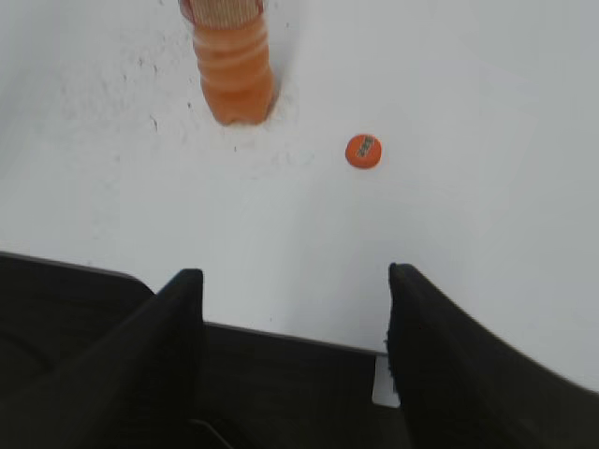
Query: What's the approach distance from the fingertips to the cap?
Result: Close to 253 mm.
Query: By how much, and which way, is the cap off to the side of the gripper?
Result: 57 mm right, more or less.
